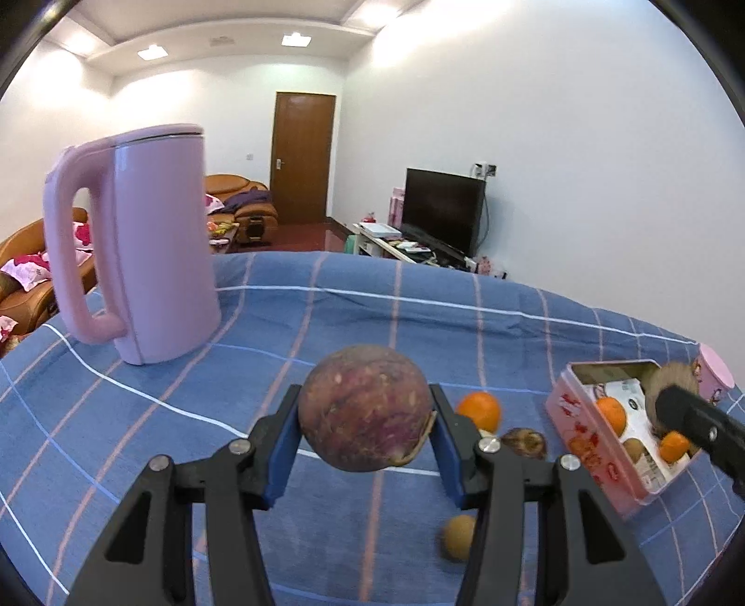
Input: Say the depth of the blue checked cloth at x=280, y=327.
Options: 57.7 cm | 29.0 cm | 14.5 cm | 7.3 cm
Output: 29.0 cm
Input: How wide is the round purple-brown fruit at x=364, y=408, for grasping purposes?
Options: 4.6 cm | 27.9 cm | 8.4 cm | 15.3 cm
Output: 4.6 cm
Input: Taking depth into account, what's the distance between the blue checked cloth at x=280, y=327 and the small tan fruit at x=459, y=537?
Options: 25.0 cm | 14.0 cm
Output: 25.0 cm
Input: Camera distance of the pink kettle at x=154, y=243?
Options: 30.6 cm | 18.3 cm | 10.9 cm | 6.5 cm
Output: 18.3 cm
